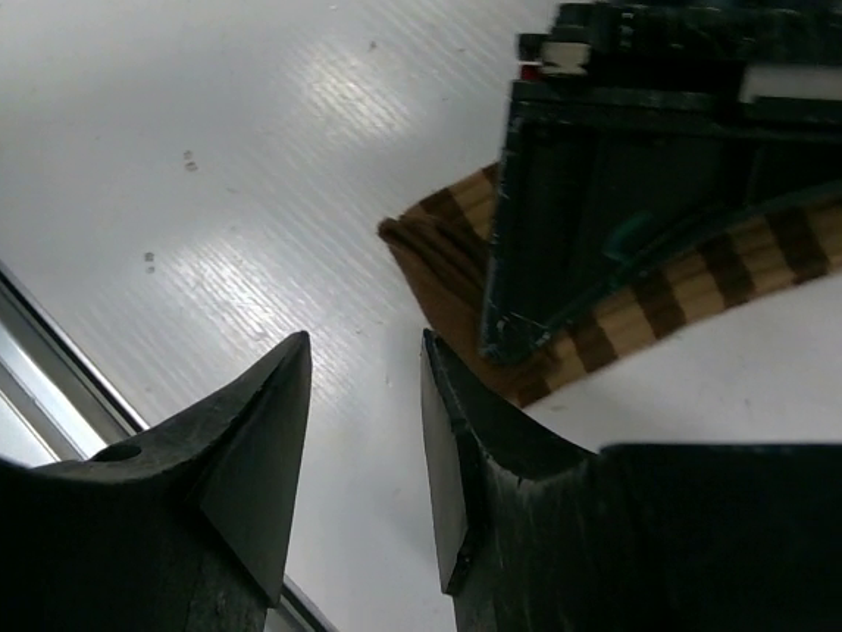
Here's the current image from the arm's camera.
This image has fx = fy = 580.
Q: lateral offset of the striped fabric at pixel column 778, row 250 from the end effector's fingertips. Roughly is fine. right 13 cm
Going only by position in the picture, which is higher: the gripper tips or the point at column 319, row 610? the gripper tips
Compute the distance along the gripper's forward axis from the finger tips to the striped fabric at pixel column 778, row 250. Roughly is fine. 5 cm
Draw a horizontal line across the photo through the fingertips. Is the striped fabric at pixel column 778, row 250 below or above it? above
